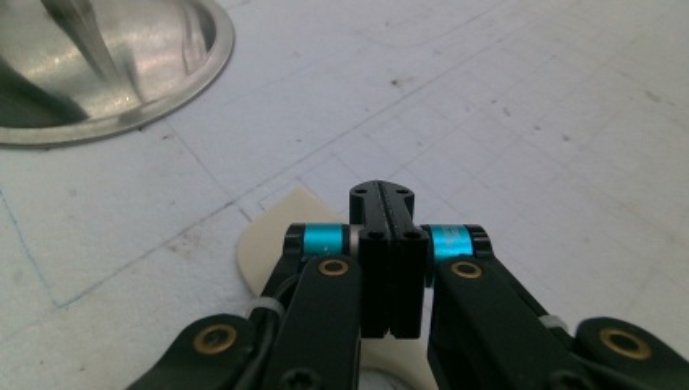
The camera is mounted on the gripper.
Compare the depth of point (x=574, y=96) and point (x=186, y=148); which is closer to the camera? Point (x=186, y=148).
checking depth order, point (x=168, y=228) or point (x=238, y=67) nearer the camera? Point (x=168, y=228).
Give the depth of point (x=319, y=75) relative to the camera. 0.186 m.
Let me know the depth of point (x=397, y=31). 0.217 m.
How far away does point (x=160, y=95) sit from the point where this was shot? 0.165 m.
